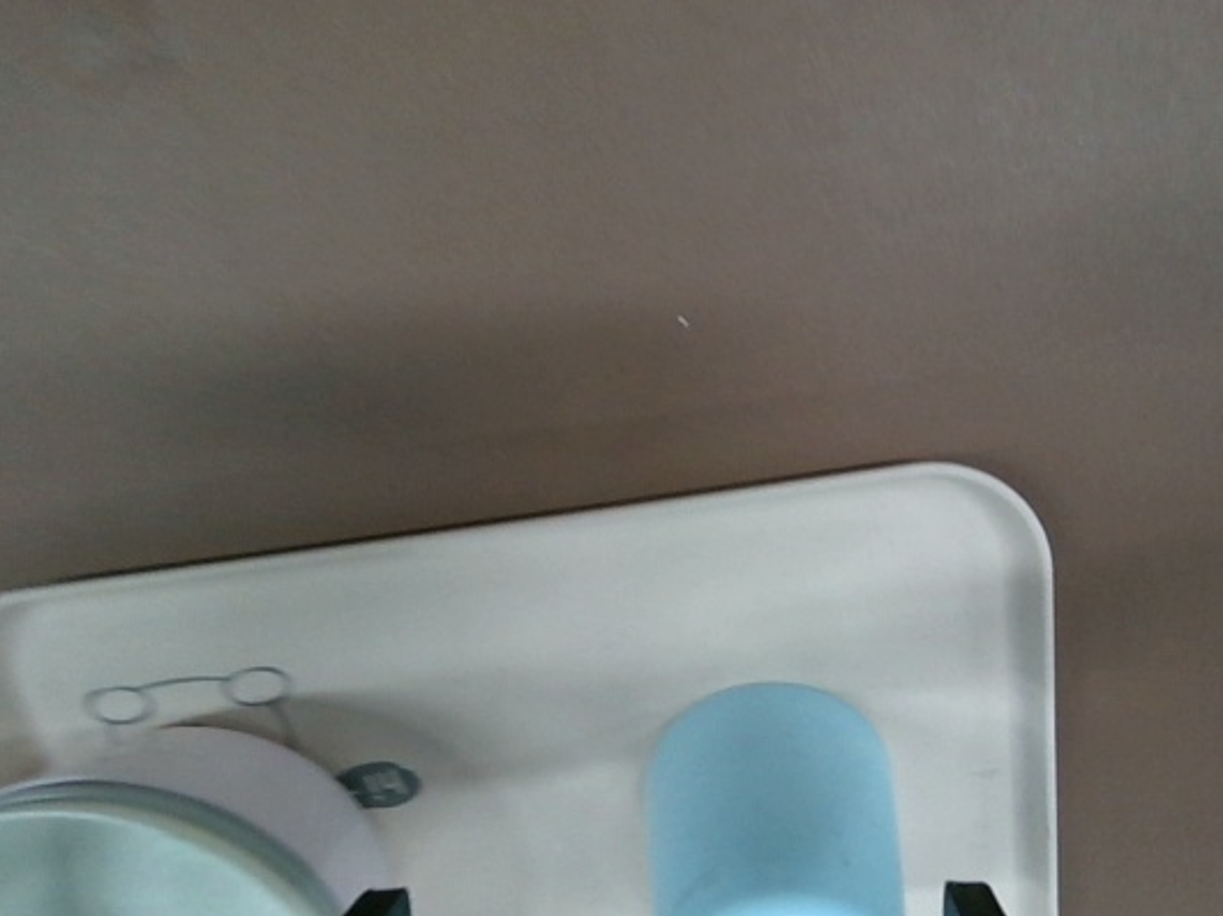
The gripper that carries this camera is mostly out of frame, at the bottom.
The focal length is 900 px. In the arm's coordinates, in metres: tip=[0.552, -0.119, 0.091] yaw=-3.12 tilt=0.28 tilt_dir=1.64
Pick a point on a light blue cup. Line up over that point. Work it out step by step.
Light blue cup: pixel (774, 852)
Going straight down, the gripper lands at: (696, 657)
Offset right in the picture ≈ 0.019 m
Offset up in the picture ≈ -0.019 m
Picture right, in the arm's axes = (cos(yaw), sin(yaw)) = (cos(-3.12), sin(-3.12)) = (-1.000, -0.022)
Picture up, in the arm's axes = (-sin(yaw), cos(yaw)) = (0.022, -1.000)
Move = offset right × picture right + offset up × picture up = 0.019 × (-1.000, -0.022) + (-0.019) × (0.022, -1.000) = (-0.019, 0.019) m
Target = tip + move = (0.552, -0.119) + (-0.019, 0.019) = (0.533, -0.100) m
Length of the move = √((-0.019)² + 0.019²) = 0.027 m
Already lined up (within 0.02 m)? 0.027 ≥ 0.02, so no
